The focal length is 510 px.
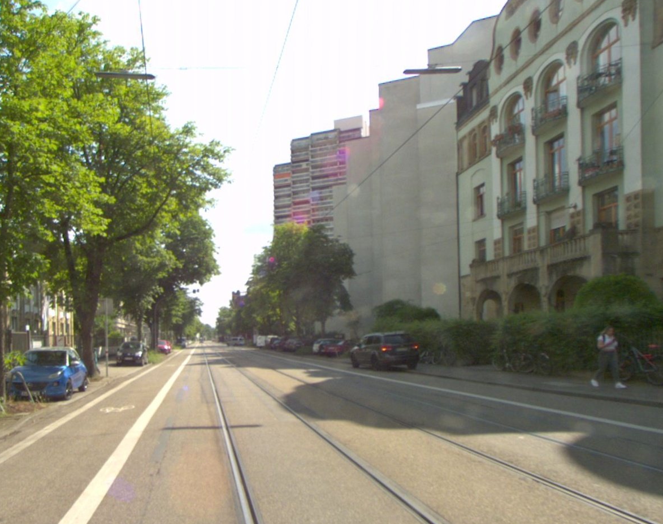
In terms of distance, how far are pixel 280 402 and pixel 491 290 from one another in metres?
20.3

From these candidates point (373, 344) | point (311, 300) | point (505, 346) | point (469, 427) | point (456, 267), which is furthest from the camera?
point (311, 300)

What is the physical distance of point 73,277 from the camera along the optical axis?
62.0 ft

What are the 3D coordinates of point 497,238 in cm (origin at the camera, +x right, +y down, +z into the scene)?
(897, -111, 3286)

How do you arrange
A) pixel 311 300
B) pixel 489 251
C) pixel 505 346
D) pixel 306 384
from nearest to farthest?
pixel 306 384 → pixel 505 346 → pixel 489 251 → pixel 311 300

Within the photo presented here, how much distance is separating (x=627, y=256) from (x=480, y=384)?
9.23 metres

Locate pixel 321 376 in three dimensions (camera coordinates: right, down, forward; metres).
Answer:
(-0.49, 4.54, 20.37)

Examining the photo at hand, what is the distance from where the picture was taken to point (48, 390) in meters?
12.0

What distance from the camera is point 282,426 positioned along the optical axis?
9.18 m

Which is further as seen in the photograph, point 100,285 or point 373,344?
point 373,344

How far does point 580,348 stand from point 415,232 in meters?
34.9

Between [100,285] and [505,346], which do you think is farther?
[505,346]

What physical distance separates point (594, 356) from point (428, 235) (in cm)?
2997

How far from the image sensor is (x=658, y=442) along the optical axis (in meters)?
8.50

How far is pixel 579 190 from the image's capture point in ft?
87.5

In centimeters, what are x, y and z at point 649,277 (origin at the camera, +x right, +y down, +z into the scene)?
(1165, 86, 2288)

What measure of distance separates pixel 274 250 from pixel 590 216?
40.6 m

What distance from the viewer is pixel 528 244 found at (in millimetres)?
30249

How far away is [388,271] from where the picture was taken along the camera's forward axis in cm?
5185

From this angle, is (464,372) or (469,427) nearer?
(469,427)

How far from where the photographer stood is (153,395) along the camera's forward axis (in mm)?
14289

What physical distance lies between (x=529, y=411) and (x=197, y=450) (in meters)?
7.31

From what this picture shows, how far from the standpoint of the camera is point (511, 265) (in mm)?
28523
